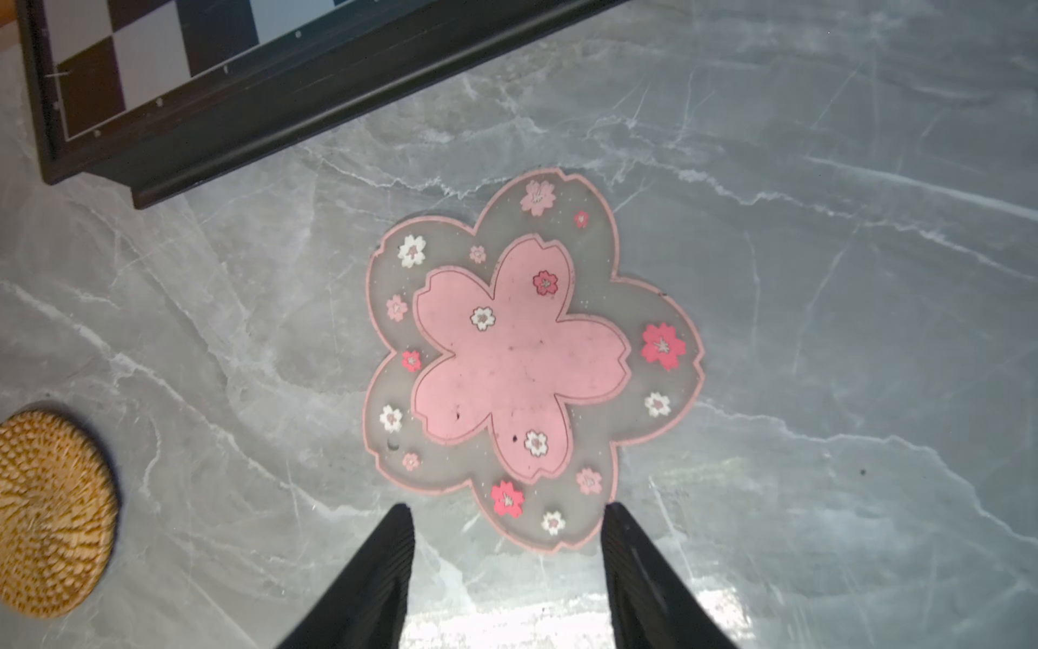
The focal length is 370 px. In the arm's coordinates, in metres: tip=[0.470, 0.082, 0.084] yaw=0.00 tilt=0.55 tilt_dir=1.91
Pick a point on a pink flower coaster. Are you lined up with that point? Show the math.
Pink flower coaster: pixel (538, 368)
Going straight down, the gripper lands at: (533, 444)
Offset right in the image ≈ 0.003 m
Offset up in the image ≈ 0.031 m
Image right, in the arm's axes = (cos(yaw), sin(yaw)) = (cos(0.00), sin(0.00)) = (1.000, 0.000)
Image up, in the arm's axes = (-sin(yaw), cos(yaw)) = (0.000, 1.000)
Move = offset right * image right + offset up * image up = 0.003 * (1.000, 0.000) + 0.031 * (0.000, 1.000) = (0.003, 0.031) m
Target = tip + move = (0.470, 0.082) + (0.003, 0.031) = (0.473, 0.113) m
Distance to move = sqrt(0.003^2 + 0.031^2) = 0.031 m
Lined up (within 0.02 m)? 0.031 >= 0.02, so no
